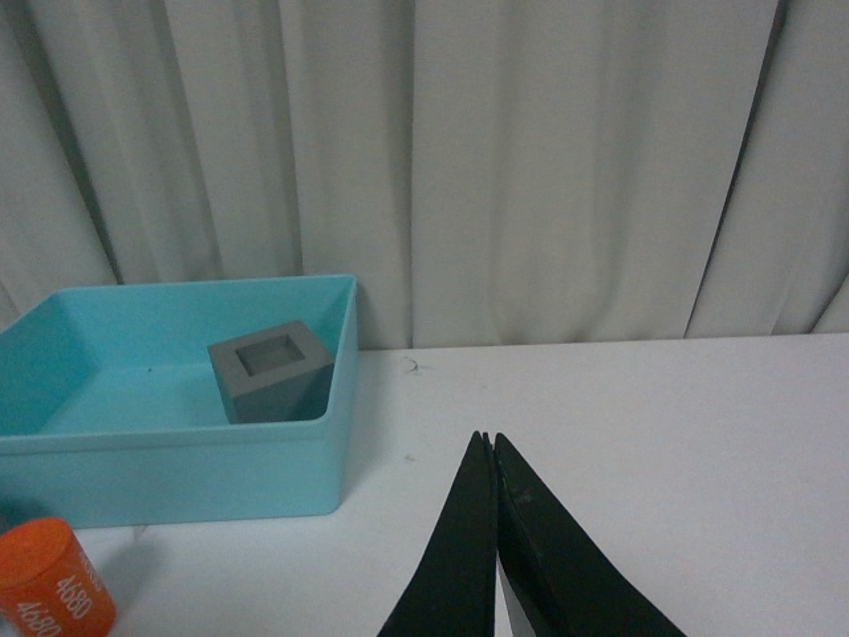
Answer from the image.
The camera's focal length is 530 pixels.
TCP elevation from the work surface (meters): 0.278
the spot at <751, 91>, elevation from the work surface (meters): 0.277
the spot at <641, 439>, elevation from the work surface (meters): 0.000
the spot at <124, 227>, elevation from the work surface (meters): 0.153
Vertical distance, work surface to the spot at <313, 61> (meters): 0.305
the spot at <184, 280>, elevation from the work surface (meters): 0.097
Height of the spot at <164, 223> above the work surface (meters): 0.163
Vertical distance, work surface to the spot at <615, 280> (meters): 0.080
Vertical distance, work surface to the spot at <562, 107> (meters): 0.262
